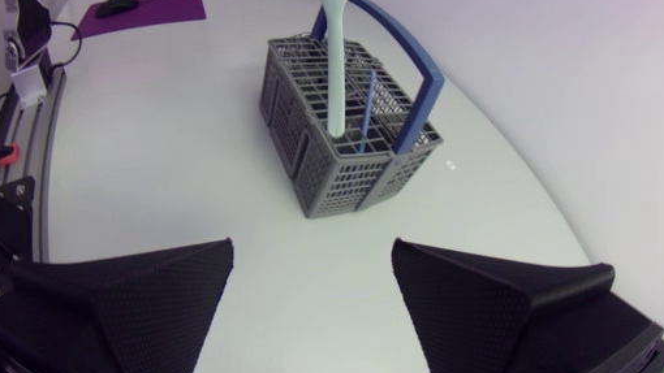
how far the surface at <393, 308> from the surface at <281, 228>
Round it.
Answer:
Somewhere around 16 centimeters.
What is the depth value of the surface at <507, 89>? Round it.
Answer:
The depth is 60 centimeters.
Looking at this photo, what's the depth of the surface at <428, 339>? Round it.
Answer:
8 centimeters or so.
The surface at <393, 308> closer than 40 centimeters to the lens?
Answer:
yes
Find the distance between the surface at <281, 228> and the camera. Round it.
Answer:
Looks like 34 centimeters.
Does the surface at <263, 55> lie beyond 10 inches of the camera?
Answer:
yes
